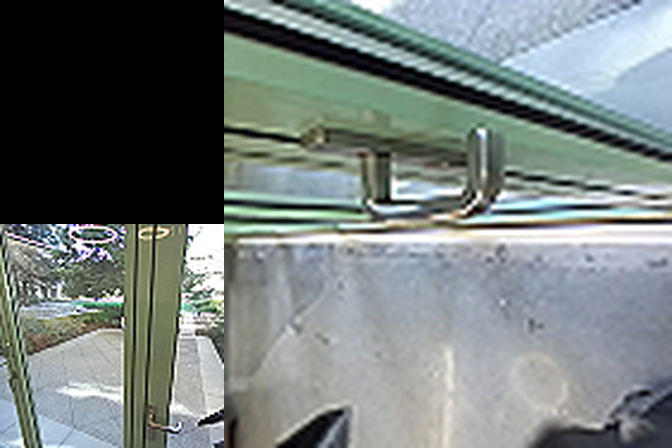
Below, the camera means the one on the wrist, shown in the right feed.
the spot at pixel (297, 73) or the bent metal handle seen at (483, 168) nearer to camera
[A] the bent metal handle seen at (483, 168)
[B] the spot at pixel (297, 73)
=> B
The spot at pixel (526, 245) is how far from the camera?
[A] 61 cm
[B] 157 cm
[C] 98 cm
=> B
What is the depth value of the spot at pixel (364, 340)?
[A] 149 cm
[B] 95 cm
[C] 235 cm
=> C
